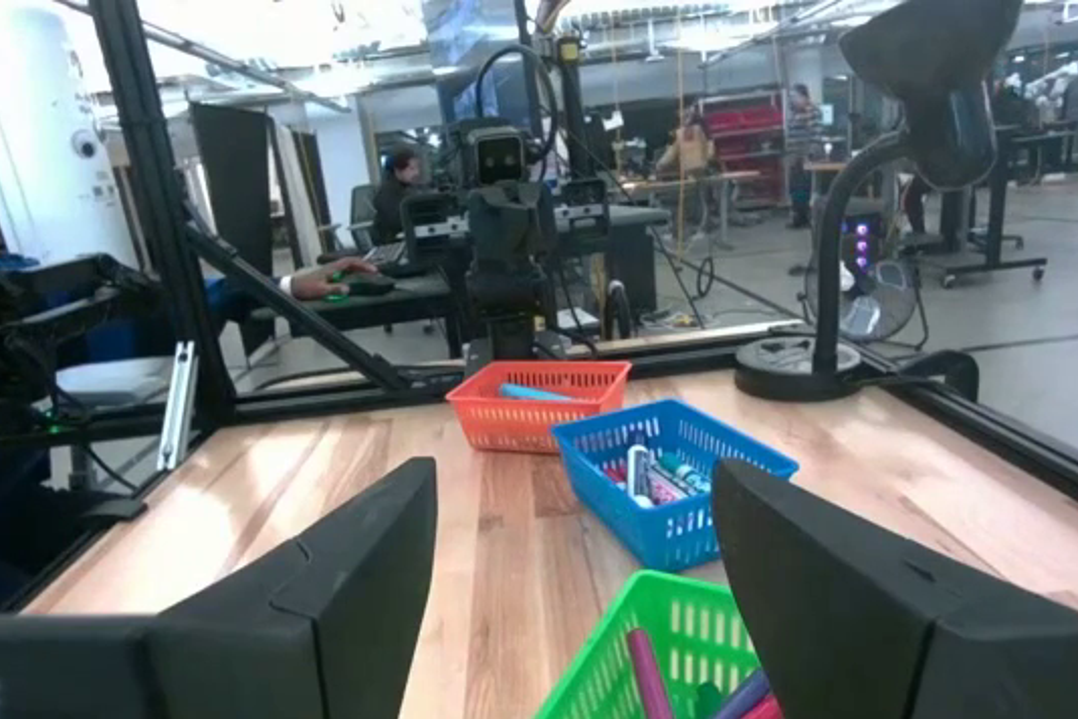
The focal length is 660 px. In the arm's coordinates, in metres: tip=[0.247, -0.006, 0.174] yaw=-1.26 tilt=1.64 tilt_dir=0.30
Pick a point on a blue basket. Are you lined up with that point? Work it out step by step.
Blue basket: at (665, 534)
Spot straight below the gripper: below the picture
Error right in the picture ≈ 0.066 m
Error up in the picture ≈ 0.246 m
Picture right, in the arm's axes = (cos(yaw), sin(yaw)) = (cos(-1.26), sin(-1.26)) = (0.306, -0.952)
Picture up, in the arm's axes = (-sin(yaw), cos(yaw)) = (0.952, 0.306)
Move = error right × picture right + error up × picture up = 0.066 × (0.306, -0.952) + 0.246 × (0.952, 0.306) = (0.254, 0.012) m
Target = tip + move = (0.247, -0.006) + (0.254, 0.012) = (0.501, 0.006) m
Distance to move = √(0.254² + 0.012²) = 0.254 m
Lined up (within 0.02 m)? 0.254 ≥ 0.02, so no
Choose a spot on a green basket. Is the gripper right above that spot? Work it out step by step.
Green basket: at (683, 608)
Spot straight below the gripper: below the picture
Error right in the picture ≈ 0.056 m
Error up in the picture ≈ 0.158 m
Picture right, in the arm's axes = (cos(yaw), sin(yaw)) = (cos(-1.26), sin(-1.26)) = (0.306, -0.952)
Picture up, in the arm's axes = (-sin(yaw), cos(yaw)) = (0.952, 0.306)
Move = error right × picture right + error up × picture up = 0.056 × (0.306, -0.952) + 0.158 × (0.952, 0.306) = (0.168, -0.005) m
Target = tip + move = (0.247, -0.006) + (0.168, -0.005) = (0.415, -0.011) m
Distance to move = √(0.168² + (-0.005)²) = 0.168 m
Lined up (within 0.02 m)? 0.168 ≥ 0.02, so no
